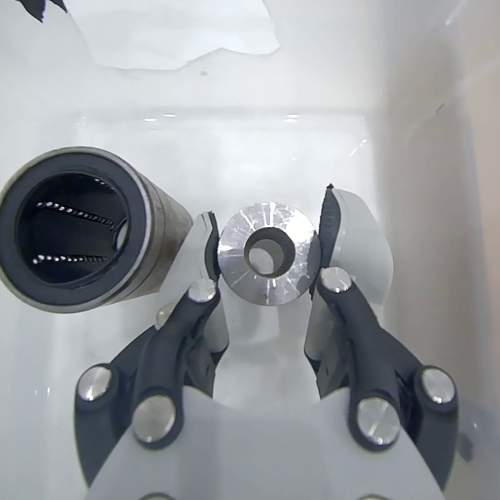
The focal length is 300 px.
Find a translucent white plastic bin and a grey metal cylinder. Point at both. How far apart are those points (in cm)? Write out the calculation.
Translucent white plastic bin: at (416, 85), depth ≈ 12.9 cm
Grey metal cylinder: at (83, 232), depth ≈ 11.0 cm
Gap in the image plane ≈ 14.9 cm
Depth gap = 12.9 - 11.0 = 1.9 cm
Distance = √(gap in the image plane² + depth gap²) = √(14.9² + 1.9²) = 15.0 cm
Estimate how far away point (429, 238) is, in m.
0.123
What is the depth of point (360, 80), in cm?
14.7
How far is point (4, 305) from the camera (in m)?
0.132
